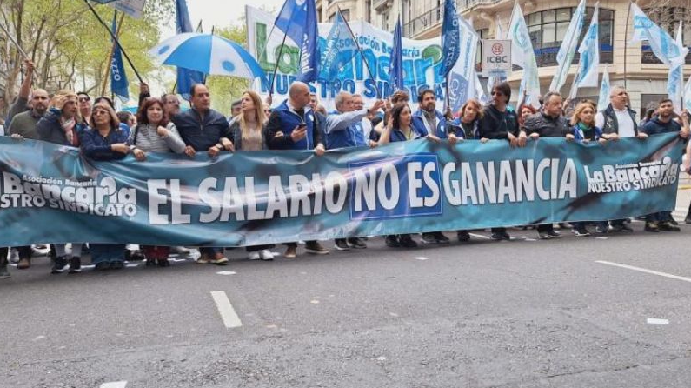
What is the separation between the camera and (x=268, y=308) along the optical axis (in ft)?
16.4

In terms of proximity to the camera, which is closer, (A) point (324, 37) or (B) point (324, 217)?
(B) point (324, 217)

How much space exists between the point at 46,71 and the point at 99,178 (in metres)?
27.4

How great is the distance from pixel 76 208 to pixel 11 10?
78.0ft

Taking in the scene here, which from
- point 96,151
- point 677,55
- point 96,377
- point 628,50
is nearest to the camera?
point 96,377

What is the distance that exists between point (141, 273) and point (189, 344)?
2885 millimetres

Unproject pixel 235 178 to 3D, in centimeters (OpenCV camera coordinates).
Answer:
(-125, -17, 758)

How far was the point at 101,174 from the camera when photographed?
23.0ft

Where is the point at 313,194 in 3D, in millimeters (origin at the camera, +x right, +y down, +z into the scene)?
(-378, 5, 7882)

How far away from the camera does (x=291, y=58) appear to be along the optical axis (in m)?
13.9

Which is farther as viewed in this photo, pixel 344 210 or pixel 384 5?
pixel 384 5

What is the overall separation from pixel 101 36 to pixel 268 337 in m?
30.4

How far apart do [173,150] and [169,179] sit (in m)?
0.32

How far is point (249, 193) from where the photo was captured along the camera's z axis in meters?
7.64

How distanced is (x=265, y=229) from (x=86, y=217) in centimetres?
194

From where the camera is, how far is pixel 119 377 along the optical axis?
350 cm

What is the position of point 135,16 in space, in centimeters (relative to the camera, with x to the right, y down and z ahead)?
(-281, -236, 886)

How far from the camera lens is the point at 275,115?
7838 millimetres

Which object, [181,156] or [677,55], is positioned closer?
[181,156]

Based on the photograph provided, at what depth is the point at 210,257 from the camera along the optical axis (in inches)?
293

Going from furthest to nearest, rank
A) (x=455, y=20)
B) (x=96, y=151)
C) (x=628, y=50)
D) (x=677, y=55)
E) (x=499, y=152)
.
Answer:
(x=628, y=50)
(x=677, y=55)
(x=455, y=20)
(x=499, y=152)
(x=96, y=151)

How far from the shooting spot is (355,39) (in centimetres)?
1151

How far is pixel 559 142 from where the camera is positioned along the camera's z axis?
9177mm
